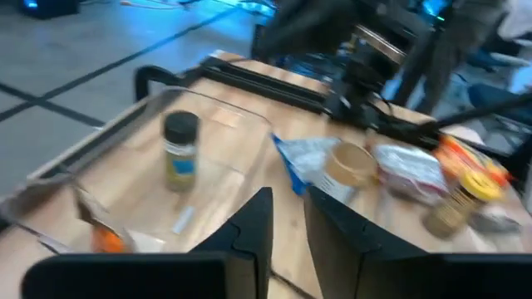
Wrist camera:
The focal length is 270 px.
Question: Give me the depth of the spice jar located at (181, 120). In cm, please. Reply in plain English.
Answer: Measured from the camera, the spice jar located at (181, 120) is 32.7 centimetres away.

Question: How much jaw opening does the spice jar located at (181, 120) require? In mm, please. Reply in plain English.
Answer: Measured across, the spice jar located at (181, 120) comes to 37 millimetres.

